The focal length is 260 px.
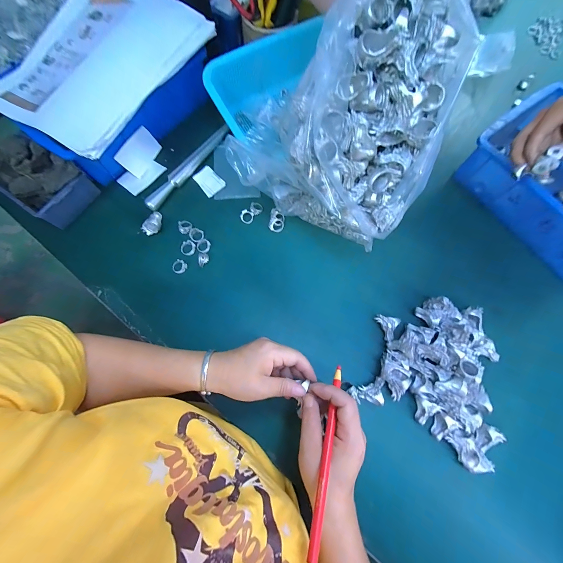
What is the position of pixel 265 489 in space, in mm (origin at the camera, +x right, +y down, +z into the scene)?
(-16, 203, 249)

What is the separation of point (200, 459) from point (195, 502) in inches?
1.31

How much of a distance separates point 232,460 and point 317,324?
8.16 inches

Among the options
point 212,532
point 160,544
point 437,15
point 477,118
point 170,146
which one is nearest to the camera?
point 160,544

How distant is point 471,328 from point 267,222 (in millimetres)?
352

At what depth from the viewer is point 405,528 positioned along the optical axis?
1.068ft

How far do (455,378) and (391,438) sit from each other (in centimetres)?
12.1

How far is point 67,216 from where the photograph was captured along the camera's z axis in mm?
410

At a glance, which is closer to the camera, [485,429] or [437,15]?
[437,15]

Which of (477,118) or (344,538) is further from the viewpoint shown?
(477,118)

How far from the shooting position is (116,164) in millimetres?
430

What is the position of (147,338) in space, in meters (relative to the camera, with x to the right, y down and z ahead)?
(-0.201, 0.085, 0.379)

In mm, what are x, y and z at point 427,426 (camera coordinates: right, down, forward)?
(200, 200, 353)

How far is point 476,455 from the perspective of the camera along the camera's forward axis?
0.332m

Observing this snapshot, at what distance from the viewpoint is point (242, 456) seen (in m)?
0.266

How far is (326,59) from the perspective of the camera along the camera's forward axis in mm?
257

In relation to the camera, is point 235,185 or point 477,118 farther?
point 477,118

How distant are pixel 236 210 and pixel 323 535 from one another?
0.429 meters

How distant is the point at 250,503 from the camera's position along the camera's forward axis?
8.77 inches

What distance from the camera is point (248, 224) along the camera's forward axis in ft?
1.421

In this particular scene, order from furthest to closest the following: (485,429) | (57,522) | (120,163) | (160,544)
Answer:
(120,163) > (485,429) > (160,544) > (57,522)

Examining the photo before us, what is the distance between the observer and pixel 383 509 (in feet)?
1.090

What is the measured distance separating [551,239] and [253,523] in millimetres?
553
